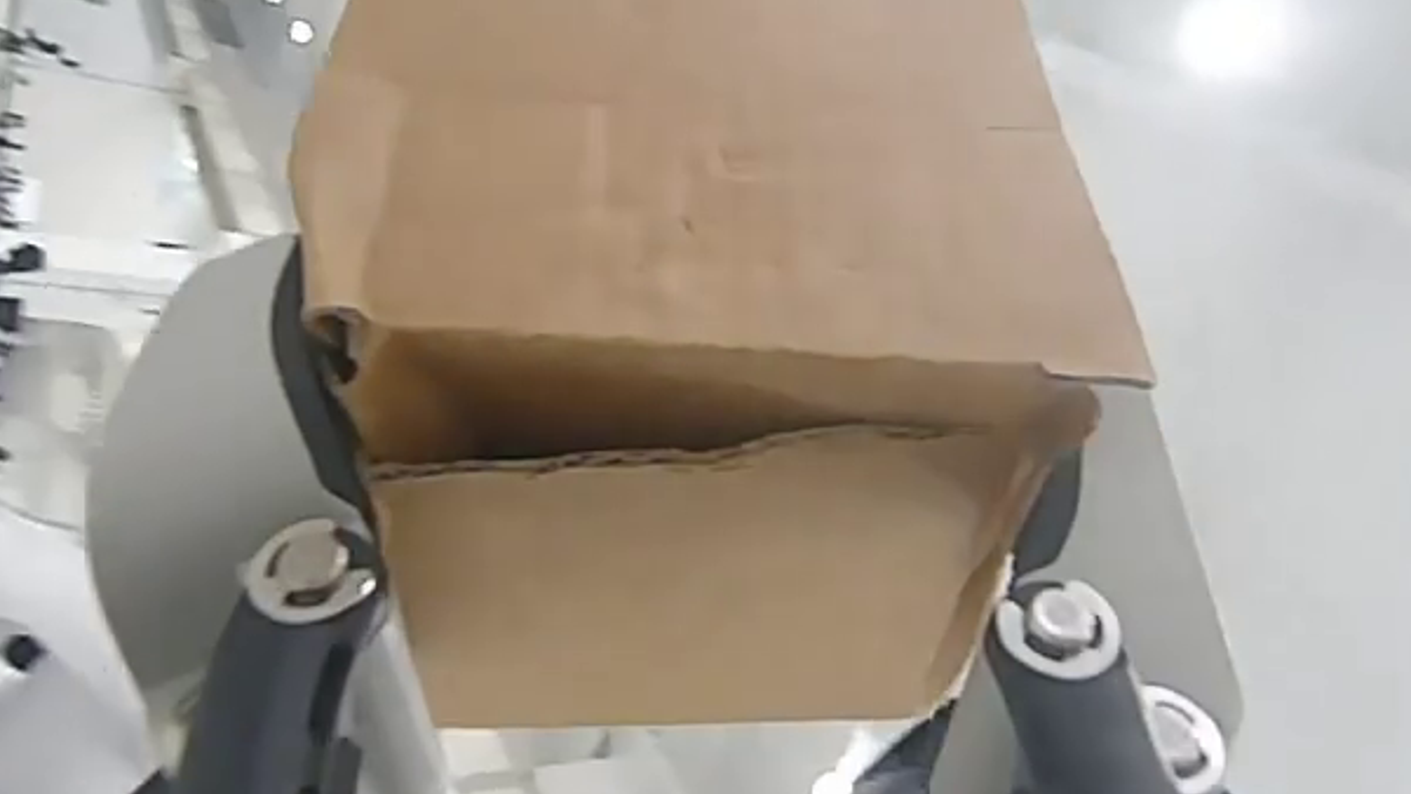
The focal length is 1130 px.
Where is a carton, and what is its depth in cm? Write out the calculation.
Location: (700, 264)
Edge pixels: (303, 312), (1129, 299)
Size in the image = √((1129 − 303)² + (312 − 299)²) = 826 px
Actual size ≈ 7.4 cm
Depth = focal length × actual size / size in the image = 1130 × 7.4 / 826 = 10.1 cm
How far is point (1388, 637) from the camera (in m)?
5.275
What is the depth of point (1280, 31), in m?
5.771
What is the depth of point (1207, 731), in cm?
8.3
